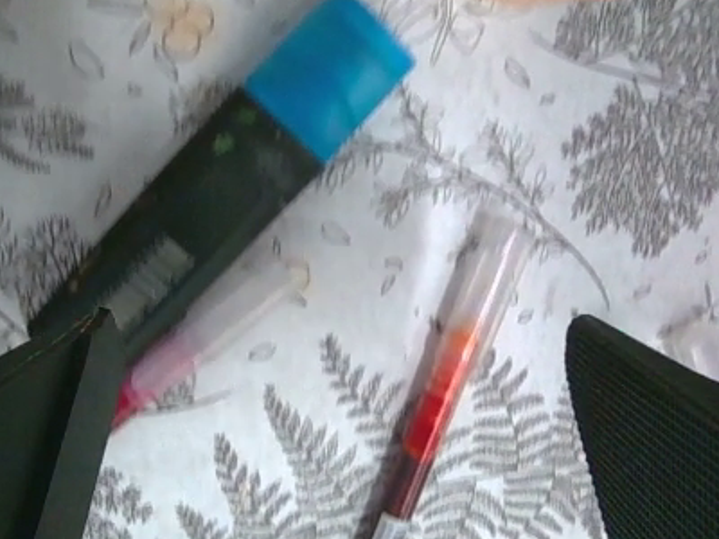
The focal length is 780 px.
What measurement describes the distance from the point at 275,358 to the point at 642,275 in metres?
0.108

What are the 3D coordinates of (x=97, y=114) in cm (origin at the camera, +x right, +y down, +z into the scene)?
(-5.9, -3.5, 17.2)

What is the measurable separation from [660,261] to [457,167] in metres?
0.070

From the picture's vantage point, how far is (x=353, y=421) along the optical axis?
0.209 metres

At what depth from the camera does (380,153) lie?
192mm

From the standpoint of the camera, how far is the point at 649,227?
0.220 metres

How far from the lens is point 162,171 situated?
0.556ft

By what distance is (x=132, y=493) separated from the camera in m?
0.197

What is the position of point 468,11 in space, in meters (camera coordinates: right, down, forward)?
(0.027, -0.064, 0.189)

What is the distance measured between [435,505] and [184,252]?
0.107 meters

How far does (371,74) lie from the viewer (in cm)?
17.1

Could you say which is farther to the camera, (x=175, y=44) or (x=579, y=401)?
(x=175, y=44)

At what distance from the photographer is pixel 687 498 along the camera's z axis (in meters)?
0.096

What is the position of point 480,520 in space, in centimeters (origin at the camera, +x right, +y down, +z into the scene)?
(3.5, 7.2, 22.8)

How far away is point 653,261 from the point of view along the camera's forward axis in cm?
22.3

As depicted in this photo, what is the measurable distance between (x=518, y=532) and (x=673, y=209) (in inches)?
4.12

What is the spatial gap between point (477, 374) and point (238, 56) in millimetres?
105

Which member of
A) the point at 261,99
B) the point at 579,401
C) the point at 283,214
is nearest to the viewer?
the point at 579,401

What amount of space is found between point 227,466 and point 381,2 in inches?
4.84

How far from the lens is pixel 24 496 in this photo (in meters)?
0.107

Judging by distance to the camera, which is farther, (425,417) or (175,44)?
(425,417)

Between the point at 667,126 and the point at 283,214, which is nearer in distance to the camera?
the point at 283,214

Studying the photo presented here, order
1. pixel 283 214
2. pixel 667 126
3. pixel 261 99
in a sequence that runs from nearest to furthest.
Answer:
pixel 261 99 < pixel 283 214 < pixel 667 126
